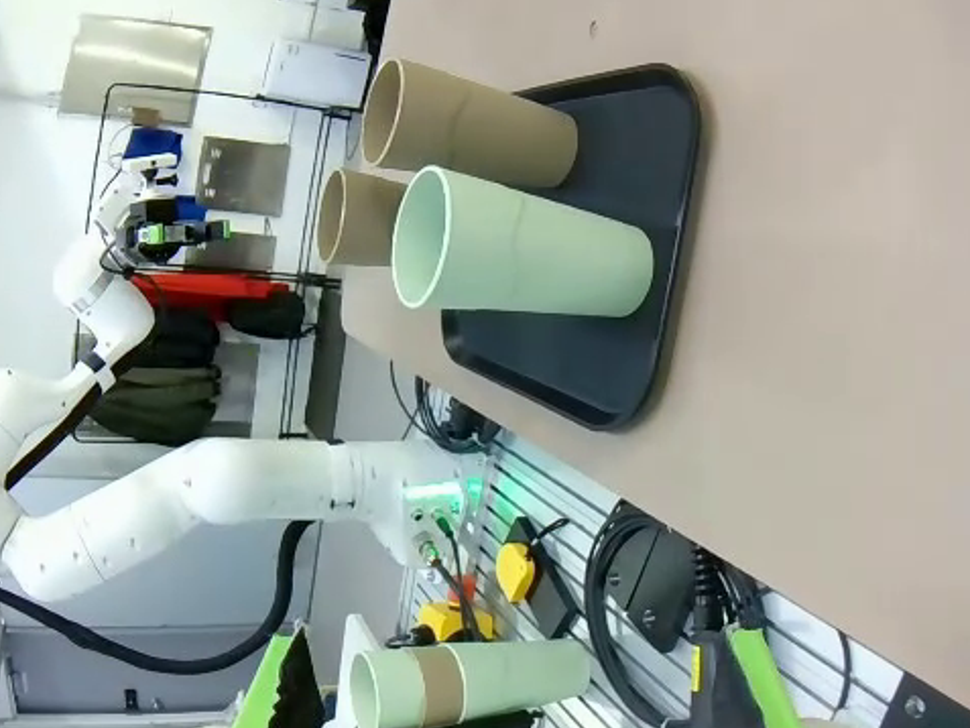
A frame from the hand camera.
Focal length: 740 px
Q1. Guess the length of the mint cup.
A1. 17.4 cm

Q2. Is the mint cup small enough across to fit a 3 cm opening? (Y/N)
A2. N

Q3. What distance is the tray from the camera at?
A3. 46.8 cm

